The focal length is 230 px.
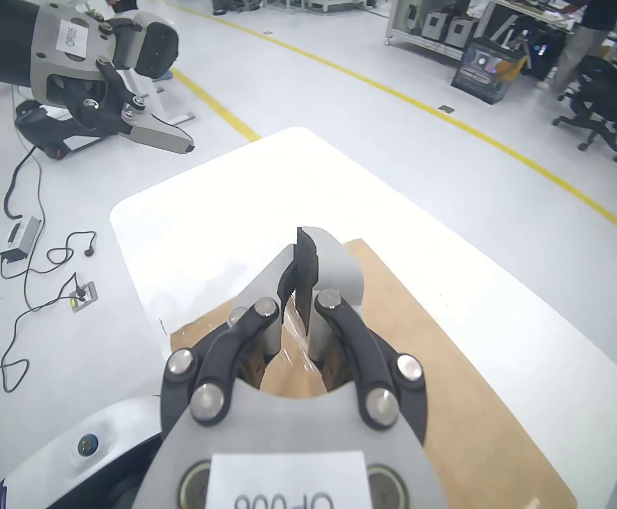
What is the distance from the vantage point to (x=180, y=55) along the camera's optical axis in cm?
265.2

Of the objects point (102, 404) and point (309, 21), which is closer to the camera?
point (102, 404)

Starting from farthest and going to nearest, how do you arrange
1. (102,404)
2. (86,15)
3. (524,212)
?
1. (524,212)
2. (102,404)
3. (86,15)

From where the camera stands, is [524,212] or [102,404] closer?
[102,404]

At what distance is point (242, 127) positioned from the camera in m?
1.784

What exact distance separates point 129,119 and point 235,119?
1961 millimetres

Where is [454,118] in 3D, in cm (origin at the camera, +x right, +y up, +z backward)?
(132.2, 110.3, -186.7)

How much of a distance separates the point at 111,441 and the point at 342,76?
2.972 metres

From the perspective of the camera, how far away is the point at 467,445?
170 millimetres

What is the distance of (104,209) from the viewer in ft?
4.339

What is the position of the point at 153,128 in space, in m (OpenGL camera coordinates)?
(-0.116, 0.095, -0.178)

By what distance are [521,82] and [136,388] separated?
430.1 cm

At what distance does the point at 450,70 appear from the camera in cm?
241.9

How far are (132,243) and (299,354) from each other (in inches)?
18.34

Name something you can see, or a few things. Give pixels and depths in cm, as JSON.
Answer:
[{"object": "floor socket", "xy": [81, 292], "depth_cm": 103.8}]

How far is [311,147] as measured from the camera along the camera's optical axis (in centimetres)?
65.3

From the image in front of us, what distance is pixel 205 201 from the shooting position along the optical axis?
54.9 centimetres

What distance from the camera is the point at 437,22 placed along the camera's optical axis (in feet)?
7.630
